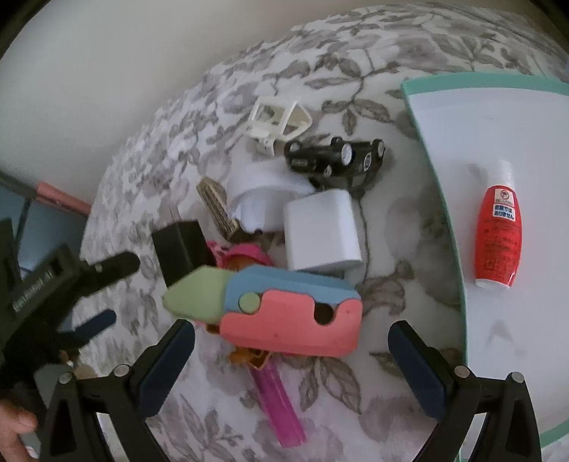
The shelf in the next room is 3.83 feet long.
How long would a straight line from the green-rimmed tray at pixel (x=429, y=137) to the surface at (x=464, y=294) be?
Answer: 10.7 cm
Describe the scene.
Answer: A pile of small, mixed objects in black, white, pink, blue and green sits on a patterned cloth. To the right is a white surface with a green edge, holding a small red bottle-like item with a whitish top. Dark gripper parts reach in from the left and the bottom right.
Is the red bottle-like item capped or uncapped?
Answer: It looks capped, with a whitish top on it.
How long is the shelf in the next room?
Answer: The shelf in the next room is 3.83 feet long.
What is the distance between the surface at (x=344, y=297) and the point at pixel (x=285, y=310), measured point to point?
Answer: 3.1 cm
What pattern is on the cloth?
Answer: The cloth has a grey and white leafy, floral pattern.
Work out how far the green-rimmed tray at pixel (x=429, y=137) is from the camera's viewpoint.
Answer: 12.7 cm
